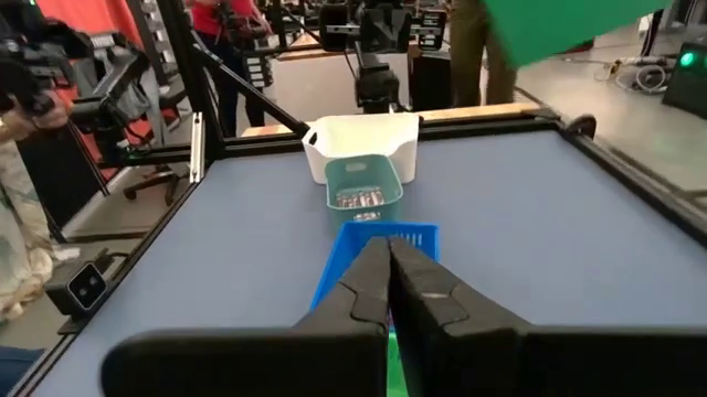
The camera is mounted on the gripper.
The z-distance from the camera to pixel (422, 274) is 78 mm.
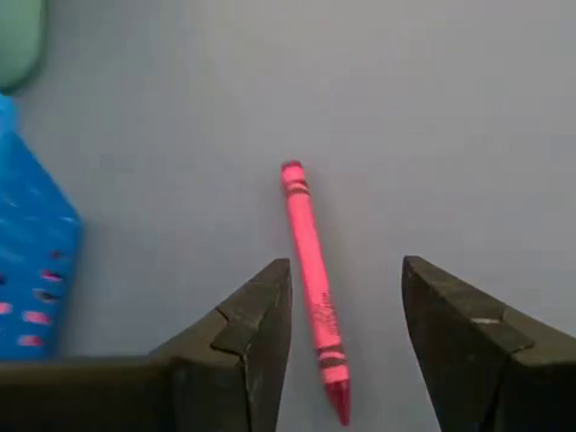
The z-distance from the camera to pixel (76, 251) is 153 mm.
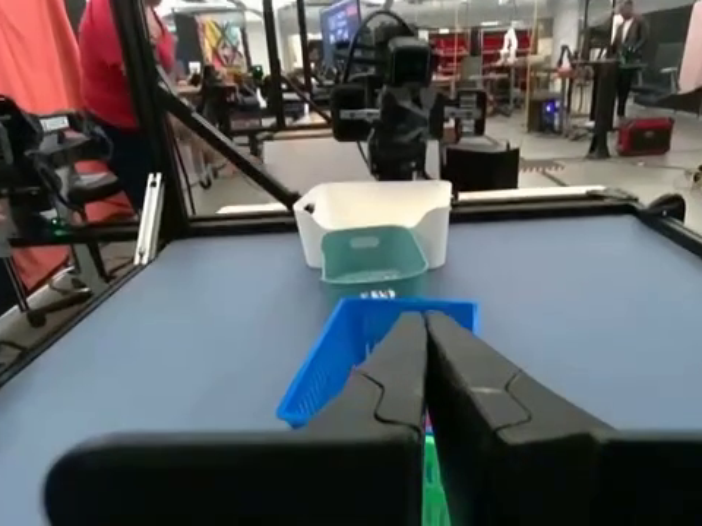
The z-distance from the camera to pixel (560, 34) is 4398 mm.
